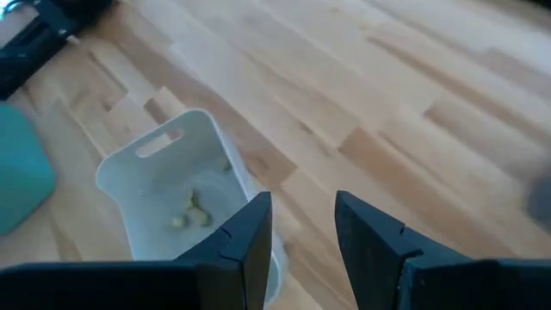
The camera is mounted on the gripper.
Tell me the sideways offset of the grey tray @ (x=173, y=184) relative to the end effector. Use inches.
5.7 inches to the left.
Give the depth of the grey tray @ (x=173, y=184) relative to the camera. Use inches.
13.8 inches.
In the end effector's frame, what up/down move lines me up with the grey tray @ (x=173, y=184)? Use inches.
4.0 inches down.
